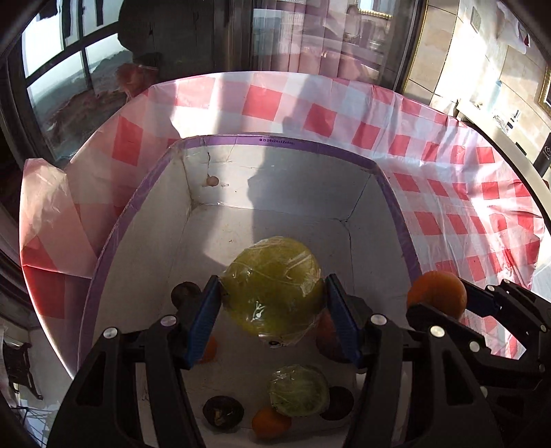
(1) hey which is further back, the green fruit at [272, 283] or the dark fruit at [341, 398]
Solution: the dark fruit
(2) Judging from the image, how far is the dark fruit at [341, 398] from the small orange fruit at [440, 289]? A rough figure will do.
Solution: 15 centimetres
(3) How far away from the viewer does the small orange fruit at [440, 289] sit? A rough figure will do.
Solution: 9 centimetres
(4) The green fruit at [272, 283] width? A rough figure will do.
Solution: 5 centimetres
